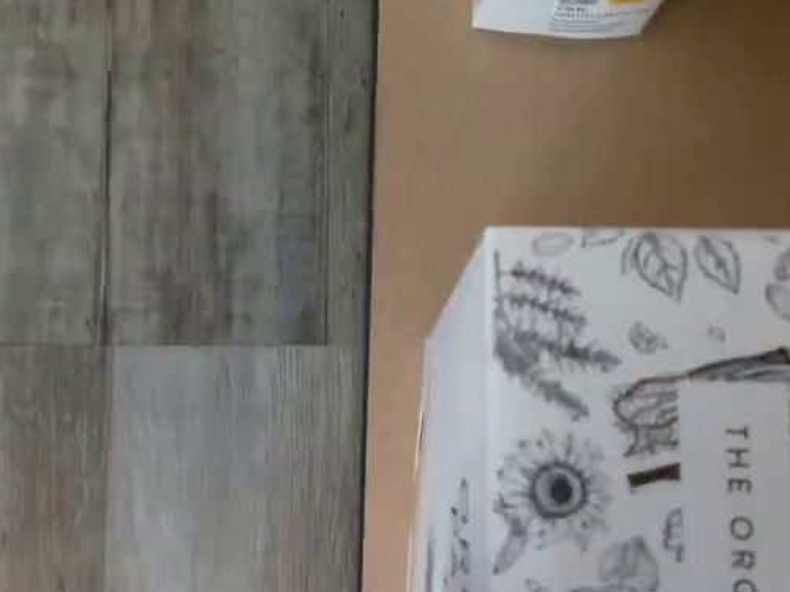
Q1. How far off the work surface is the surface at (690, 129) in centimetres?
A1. 0.0

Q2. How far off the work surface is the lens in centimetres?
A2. 30.8

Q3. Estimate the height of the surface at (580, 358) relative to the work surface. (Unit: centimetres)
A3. 18.3

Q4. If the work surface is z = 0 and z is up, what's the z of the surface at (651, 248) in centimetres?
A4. 18.3

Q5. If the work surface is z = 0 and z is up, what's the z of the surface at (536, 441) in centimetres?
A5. 18.3

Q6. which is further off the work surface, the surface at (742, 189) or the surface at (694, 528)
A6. surface at (694, 528)

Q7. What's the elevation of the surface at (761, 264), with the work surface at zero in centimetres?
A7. 18.4

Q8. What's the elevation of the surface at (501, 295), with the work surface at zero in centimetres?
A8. 18.2

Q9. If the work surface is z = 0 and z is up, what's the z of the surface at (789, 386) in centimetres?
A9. 18.5

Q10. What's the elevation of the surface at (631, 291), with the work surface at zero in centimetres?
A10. 18.4

